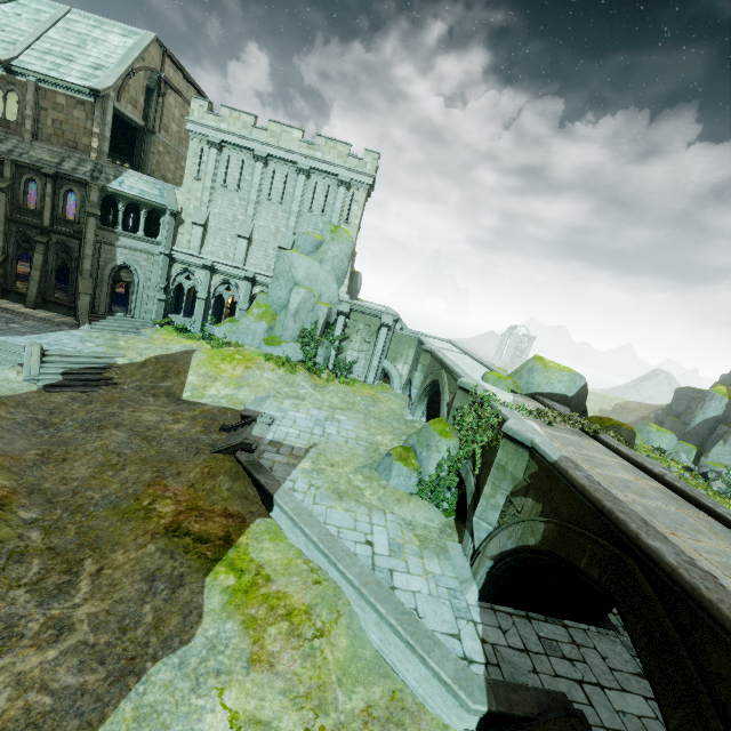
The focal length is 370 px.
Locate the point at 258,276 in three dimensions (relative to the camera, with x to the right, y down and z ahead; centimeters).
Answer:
(-824, -683, 2819)

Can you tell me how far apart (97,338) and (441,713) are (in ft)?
85.2

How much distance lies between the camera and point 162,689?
24.9ft

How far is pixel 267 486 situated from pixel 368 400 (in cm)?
1330

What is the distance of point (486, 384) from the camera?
1745cm

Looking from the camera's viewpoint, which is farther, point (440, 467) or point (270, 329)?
point (270, 329)

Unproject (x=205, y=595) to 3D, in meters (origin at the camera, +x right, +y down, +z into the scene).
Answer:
(-4.26, 6.11, 9.70)

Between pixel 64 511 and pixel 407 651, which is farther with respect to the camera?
pixel 64 511

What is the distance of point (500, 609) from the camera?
10477 mm

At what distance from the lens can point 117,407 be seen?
17734 millimetres

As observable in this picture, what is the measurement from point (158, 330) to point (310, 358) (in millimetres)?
11709

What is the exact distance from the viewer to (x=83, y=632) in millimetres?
8250

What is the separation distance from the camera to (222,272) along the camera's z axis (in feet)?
92.5

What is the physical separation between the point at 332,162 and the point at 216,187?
29.4 ft

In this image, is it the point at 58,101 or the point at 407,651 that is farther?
the point at 58,101

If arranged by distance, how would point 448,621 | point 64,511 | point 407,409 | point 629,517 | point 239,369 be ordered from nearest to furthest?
point 629,517, point 448,621, point 64,511, point 239,369, point 407,409

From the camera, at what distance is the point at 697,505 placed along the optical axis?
866cm

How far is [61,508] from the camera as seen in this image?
38.3 ft

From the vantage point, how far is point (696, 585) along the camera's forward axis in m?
5.06

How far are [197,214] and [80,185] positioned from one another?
6.94 m

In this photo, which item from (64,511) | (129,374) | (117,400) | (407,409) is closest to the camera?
(64,511)

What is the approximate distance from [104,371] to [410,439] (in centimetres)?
1681

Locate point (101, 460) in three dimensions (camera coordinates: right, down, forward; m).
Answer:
(-10.08, 3.63, 13.93)
